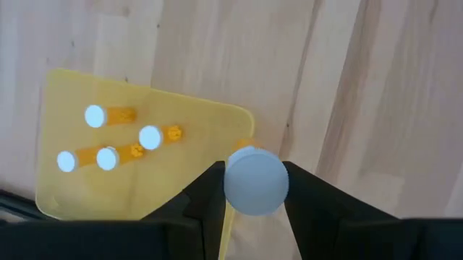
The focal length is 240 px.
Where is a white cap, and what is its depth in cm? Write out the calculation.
Location: (256, 180)
Opposite edges: (248, 214), (264, 149)
Size in pixels = √((264 - 248)² + (214 - 149)²) = 67 px
True size ≈ 2.8 cm
Depth = focal length × true size / size in pixels = 240 × 2.8 / 67 = 10.0 cm
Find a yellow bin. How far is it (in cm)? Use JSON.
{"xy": [90, 193], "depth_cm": 35.5}
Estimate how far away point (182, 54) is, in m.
0.30
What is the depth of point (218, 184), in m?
0.08
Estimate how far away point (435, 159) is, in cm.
25.2
